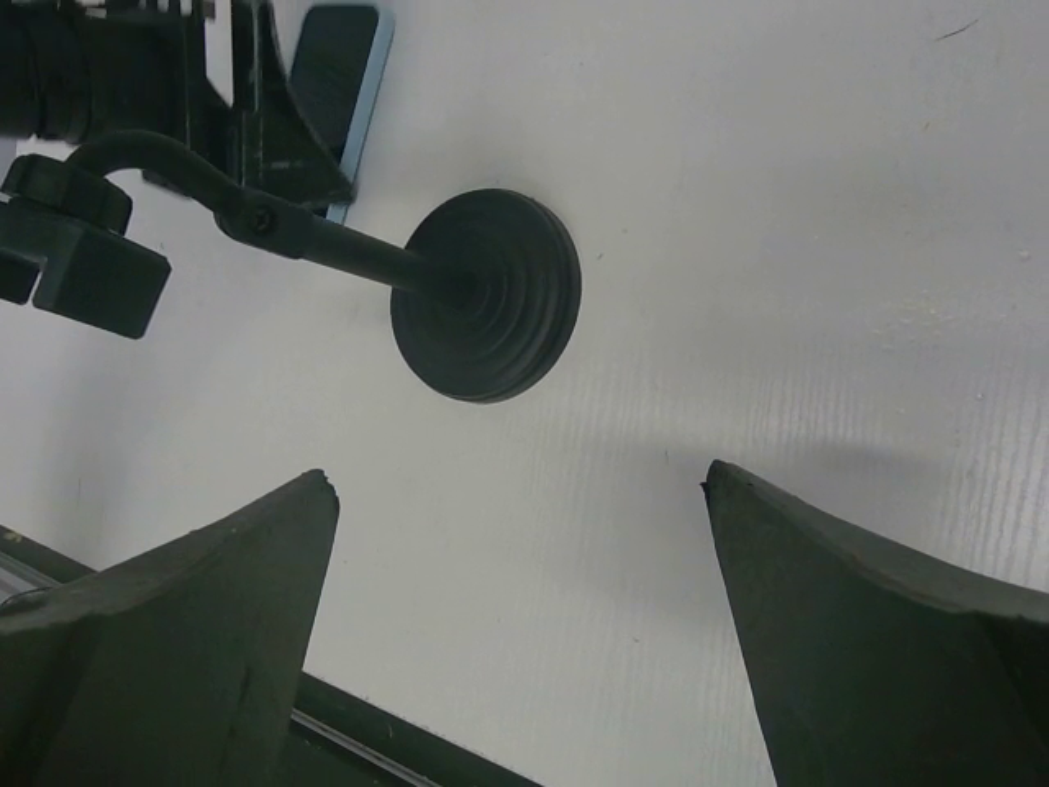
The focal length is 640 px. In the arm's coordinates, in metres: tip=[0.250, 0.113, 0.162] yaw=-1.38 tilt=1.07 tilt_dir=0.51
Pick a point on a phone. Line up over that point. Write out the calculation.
Phone: pixel (345, 40)
Spot straight below the gripper: (700, 471)
Offset right in the image: about -0.205 m
Offset up in the image: about 0.267 m
Image right, in the arm's axes = (cos(yaw), sin(yaw)) = (cos(-1.38), sin(-1.38)) = (0.190, -0.982)
Image up, in the arm's axes = (-sin(yaw), cos(yaw)) = (0.982, 0.190)
Move = offset right * image right + offset up * image up = -0.205 * (0.190, -0.982) + 0.267 * (0.982, 0.190) = (0.223, 0.252) m
Target = tip + move = (0.250, 0.113) + (0.223, 0.252) = (0.473, 0.365) m
Distance to move = sqrt(0.223^2 + 0.252^2) = 0.337 m
Lined up before the move (within 0.02 m)? 0.337 >= 0.02, so no
